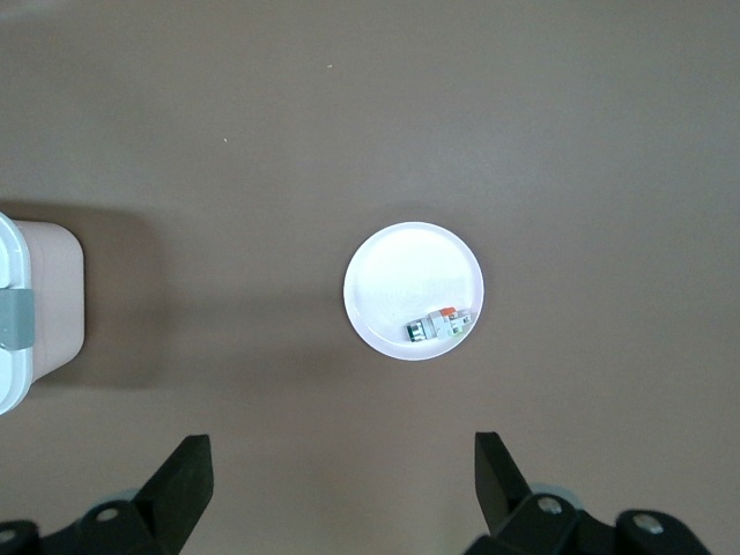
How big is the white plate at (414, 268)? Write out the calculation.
Physical size ≈ 18.5 cm
Edges: (364, 340), (462, 242)
Size in the image = √((462 − 364)² + (340 − 242)²) = 139 px
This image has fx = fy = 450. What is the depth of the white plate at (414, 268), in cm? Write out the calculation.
Depth = focal length × physical size / size in the image = 450 × 18.5 / 139 = 59.9 cm
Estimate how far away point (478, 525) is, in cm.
64.5
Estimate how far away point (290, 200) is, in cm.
59.9
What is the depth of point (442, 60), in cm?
57.4
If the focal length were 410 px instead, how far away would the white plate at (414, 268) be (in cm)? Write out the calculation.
Depth = focal length × physical size / size in the image = 410 × 18.5 / 139 = 54.6 cm
